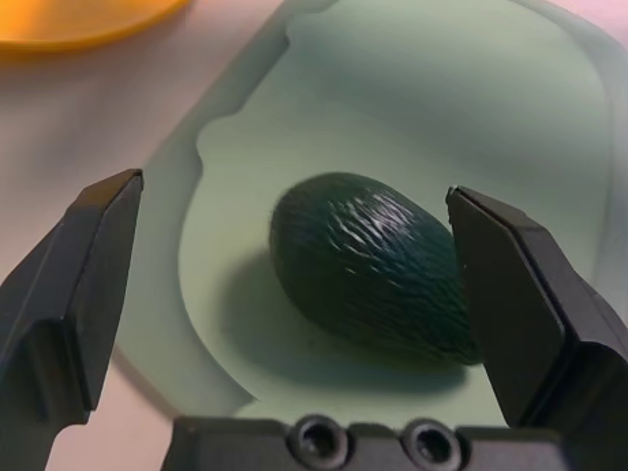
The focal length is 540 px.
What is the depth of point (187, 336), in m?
0.211
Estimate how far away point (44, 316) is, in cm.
7.8
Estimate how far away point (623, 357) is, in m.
0.073
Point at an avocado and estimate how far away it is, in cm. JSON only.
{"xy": [365, 261], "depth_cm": 17.5}
